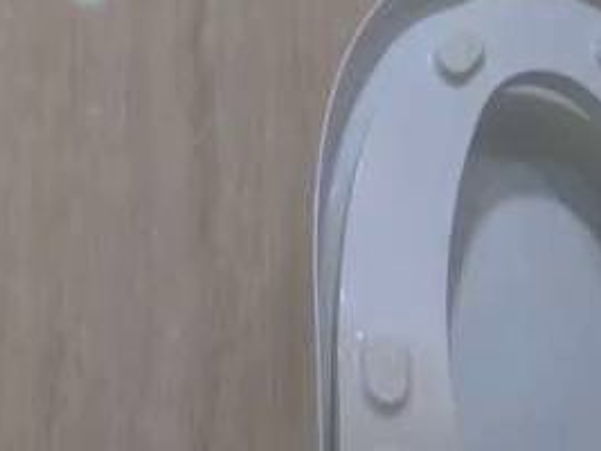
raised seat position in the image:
(408,249)
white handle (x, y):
no white handle in view
